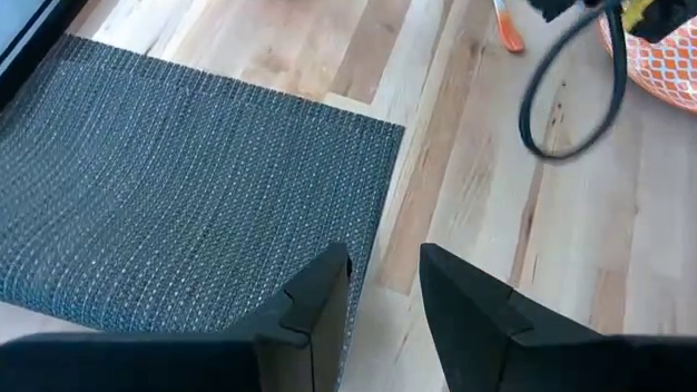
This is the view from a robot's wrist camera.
Locate the dark grey ribbed rectangular placemat with one point. Write 'skip' for anything that's not in the picture. Answer: column 180, row 206
